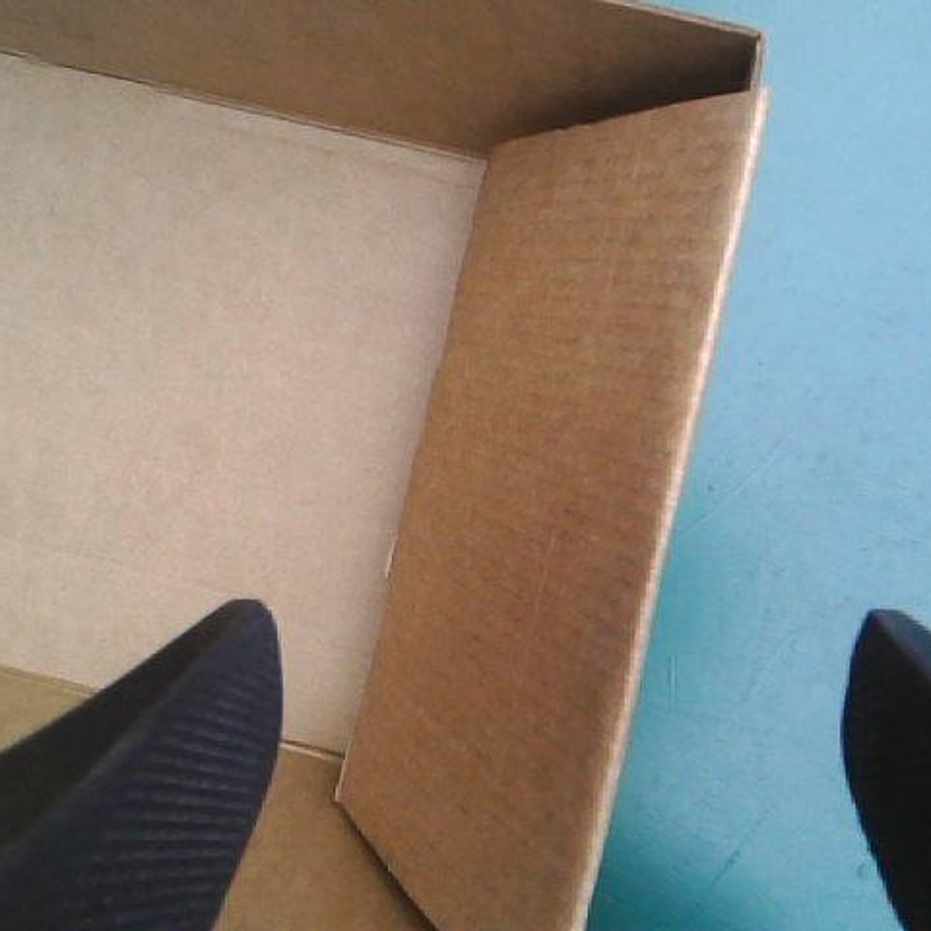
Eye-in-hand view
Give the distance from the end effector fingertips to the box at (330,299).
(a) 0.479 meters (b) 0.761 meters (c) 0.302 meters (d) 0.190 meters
d
